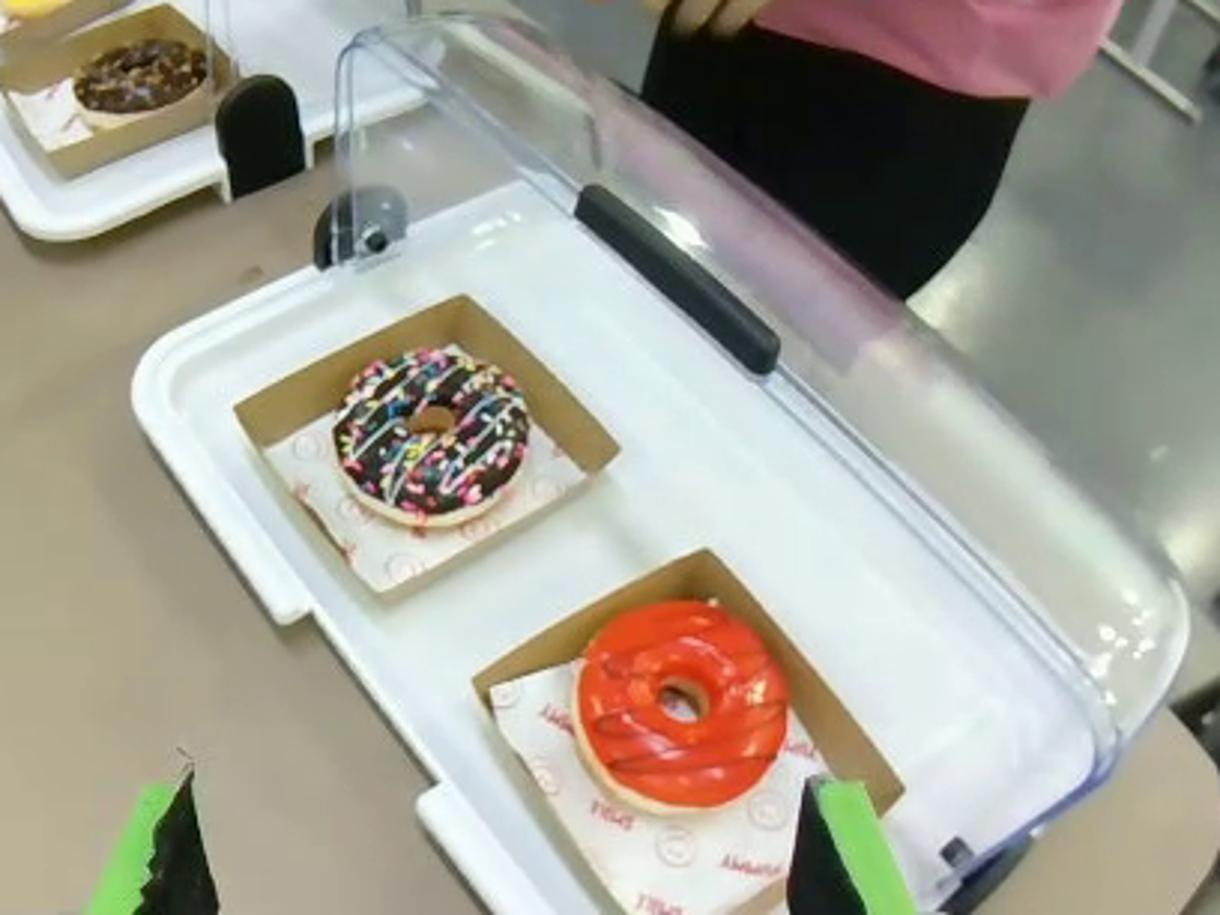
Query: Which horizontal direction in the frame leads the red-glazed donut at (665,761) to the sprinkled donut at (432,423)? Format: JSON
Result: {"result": "left"}
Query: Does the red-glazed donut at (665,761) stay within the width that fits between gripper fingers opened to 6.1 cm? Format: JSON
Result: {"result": false}
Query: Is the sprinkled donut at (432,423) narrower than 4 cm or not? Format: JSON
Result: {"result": false}
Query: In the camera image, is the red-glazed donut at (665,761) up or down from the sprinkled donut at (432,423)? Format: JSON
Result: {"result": "down"}
